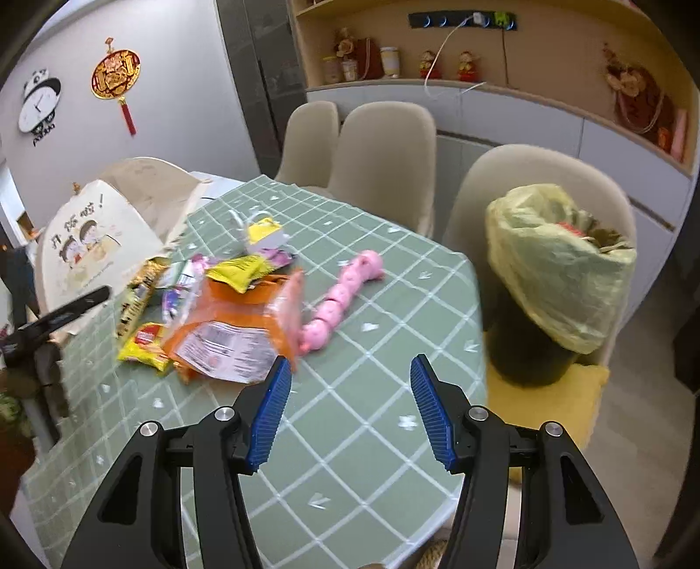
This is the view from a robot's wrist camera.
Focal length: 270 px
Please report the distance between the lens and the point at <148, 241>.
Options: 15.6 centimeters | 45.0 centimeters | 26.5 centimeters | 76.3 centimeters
45.0 centimeters

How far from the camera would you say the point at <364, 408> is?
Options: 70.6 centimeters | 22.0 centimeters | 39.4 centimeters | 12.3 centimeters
22.0 centimeters

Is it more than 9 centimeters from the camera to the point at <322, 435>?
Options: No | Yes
Yes

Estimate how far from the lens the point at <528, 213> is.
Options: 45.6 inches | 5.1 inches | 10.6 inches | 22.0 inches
10.6 inches

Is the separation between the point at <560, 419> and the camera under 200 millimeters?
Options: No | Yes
No

